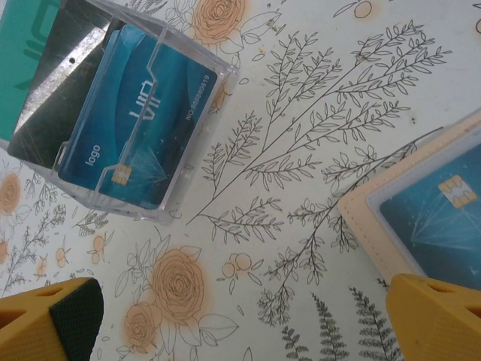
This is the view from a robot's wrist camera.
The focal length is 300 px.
To center the blue credit card at [124, 86] on the gripper's axis, what sideways and vertical motion is required?
Options: right by 0.063 m, up by 0.050 m | left by 0.063 m, up by 0.050 m | right by 0.063 m, down by 0.050 m | left by 0.063 m, down by 0.050 m
Answer: left by 0.063 m, up by 0.050 m
Is the thin credit card at [433, 214] still farther away than 0.04 m along the line the tool tip is pointing?
Options: No | Yes
Answer: No
Measured only along the gripper's pointing direction, how far away from the fingertips is the blue credit card at [124, 86]?
Options: 0.404 m | 0.093 m | 0.248 m | 0.152 m
Answer: 0.093 m
Depth estimate for the teal credit card at [27, 19], please.
Options: 0.294 m | 0.171 m
Answer: 0.171 m
right shift needed to reach the teal credit card at [27, 19]?
Options: No | Yes
Answer: No
How far to the side of the end effector does the thin credit card at [433, 214] lie?
Options: left by 0.075 m | right by 0.075 m
Answer: right by 0.075 m
